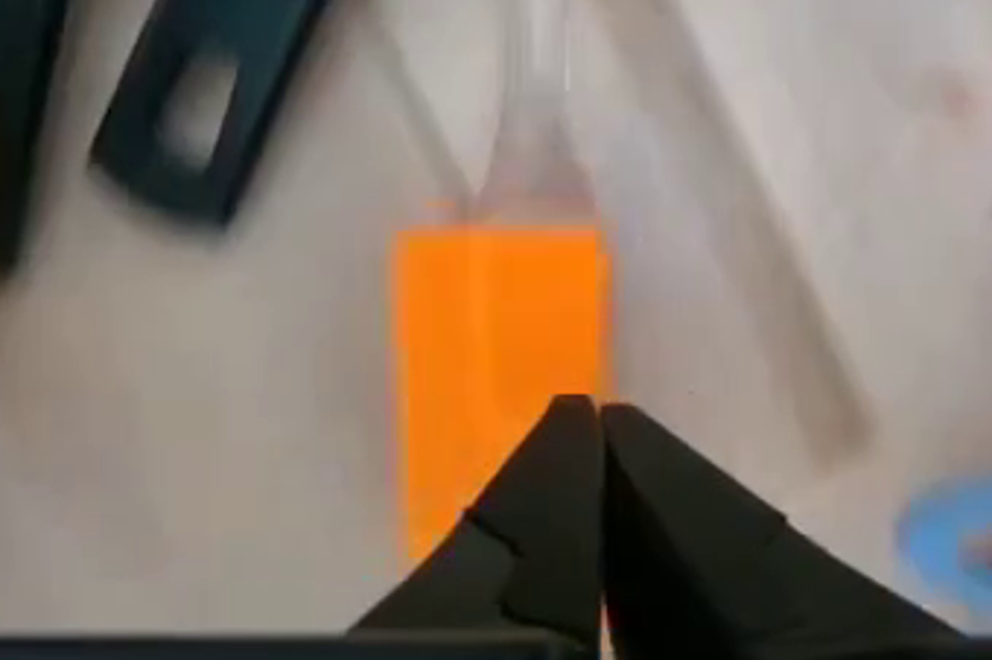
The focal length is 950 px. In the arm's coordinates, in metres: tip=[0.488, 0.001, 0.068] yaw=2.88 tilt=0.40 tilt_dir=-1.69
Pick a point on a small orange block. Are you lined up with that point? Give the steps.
Small orange block: at (500, 351)
Spot straight below the gripper: (590, 402)
Gap right in the picture ~ -0.013 m
Gap up in the picture ~ 0.009 m
Picture right, in the arm's axes = (cos(yaw), sin(yaw)) = (cos(2.88), sin(2.88)) = (-0.966, 0.259)
Picture up, in the arm's axes = (-sin(yaw), cos(yaw)) = (-0.259, -0.966)
Move = gap right * picture right + gap up * picture up = -0.013 * (-0.966, 0.259) + 0.009 * (-0.259, -0.966) = (0.010, -0.012) m
Target = tip + move = (0.488, 0.001) + (0.010, -0.012) = (0.498, -0.011) m
Distance to move = sqrt(0.010**2 + (-0.012)**2) = 0.016 m
Lined up (within 0.02 m)? 0.016 < 0.02, so yes
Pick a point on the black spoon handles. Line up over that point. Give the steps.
Black spoon handles: at (7, 4)
Spot straight below the gripper: (590, 402)
Gap right in the picture ~ -0.091 m
Gap up in the picture ~ 0.064 m
Picture right, in the arm's axes = (cos(yaw), sin(yaw)) = (cos(2.88), sin(2.88)) = (-0.966, 0.259)
Picture up, in the arm's axes = (-sin(yaw), cos(yaw)) = (-0.259, -0.966)
Move = gap right * picture right + gap up * picture up = -0.091 * (-0.966, 0.259) + 0.064 * (-0.259, -0.966) = (0.071, -0.085) m
Target = tip + move = (0.488, 0.001) + (0.071, -0.085) = (0.559, -0.084) m
Distance to move = sqrt(0.071**2 + (-0.085)**2) = 0.111 m
Already lined up (within 0.02 m)? 0.111 >= 0.02, so no
